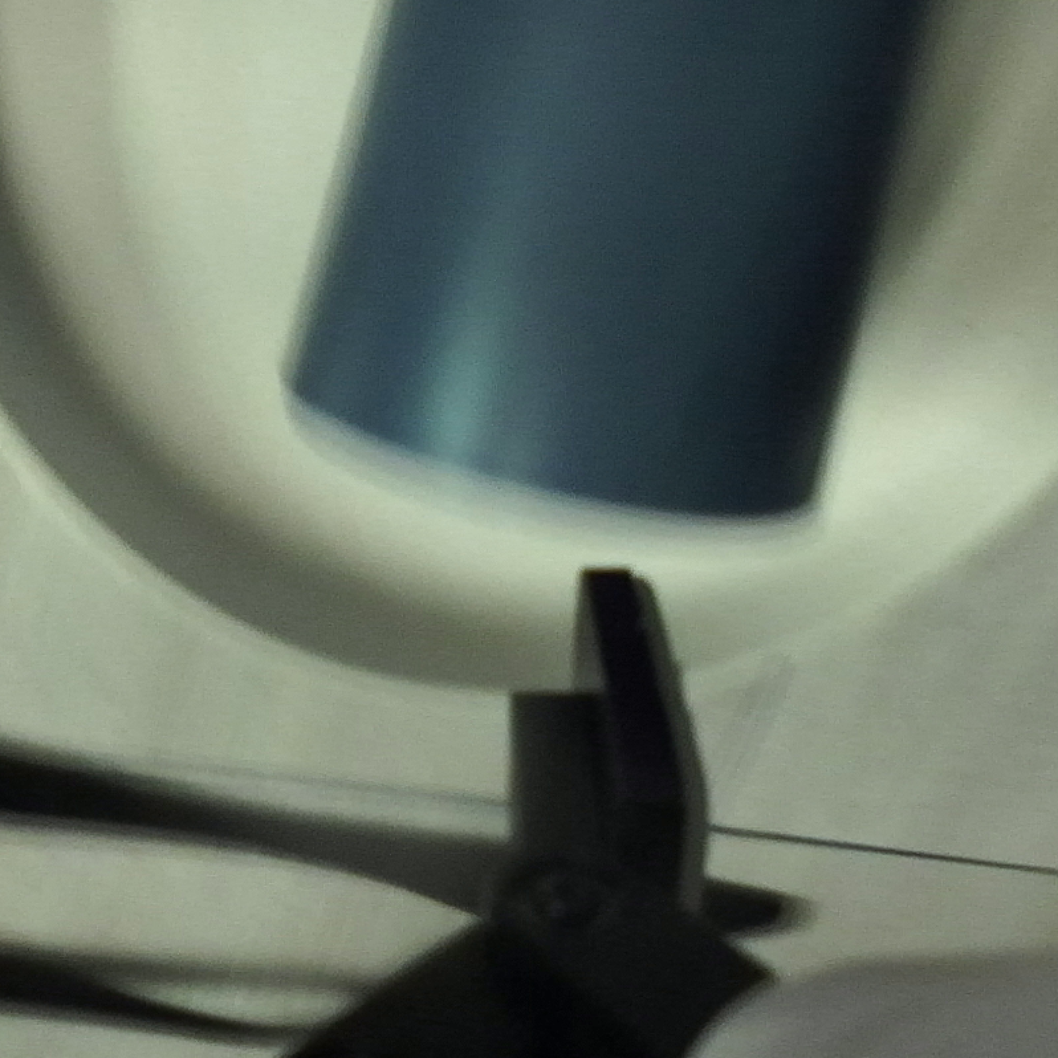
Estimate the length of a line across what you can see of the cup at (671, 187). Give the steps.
Real span ≈ 8.3 cm
Edge pixels: (361, 118), (877, 234)
Span in pixels = √((877 - 361)² + (234 - 118)²) = 529 px
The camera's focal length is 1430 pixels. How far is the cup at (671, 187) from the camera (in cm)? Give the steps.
Distance from the camera = focal length · real span / span in pixels = 1430 · 8.3 / 529 = 22.4 cm
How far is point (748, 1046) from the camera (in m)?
0.080
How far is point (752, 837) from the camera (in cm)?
36.3
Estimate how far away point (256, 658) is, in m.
0.299
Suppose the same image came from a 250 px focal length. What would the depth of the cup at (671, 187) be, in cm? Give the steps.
Distance from the camera = focal length · real span / span in pixels = 250 · 8.3 / 529 = 3.9 cm
